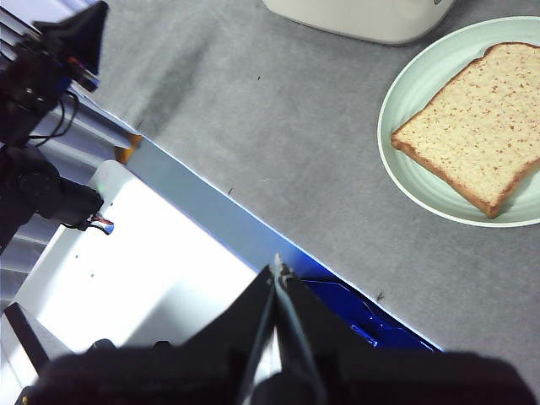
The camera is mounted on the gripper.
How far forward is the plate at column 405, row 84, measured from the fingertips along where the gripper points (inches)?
11.1in.
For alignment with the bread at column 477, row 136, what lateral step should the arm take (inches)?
Right: 6.9in.
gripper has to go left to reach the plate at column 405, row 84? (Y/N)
N.
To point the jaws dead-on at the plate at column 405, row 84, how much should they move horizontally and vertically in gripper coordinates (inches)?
Right: 5.1in; up: 1.7in.
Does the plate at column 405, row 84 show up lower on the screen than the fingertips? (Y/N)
N.
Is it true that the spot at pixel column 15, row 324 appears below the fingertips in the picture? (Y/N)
Y.
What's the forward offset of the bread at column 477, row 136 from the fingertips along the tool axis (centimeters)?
21.4cm.
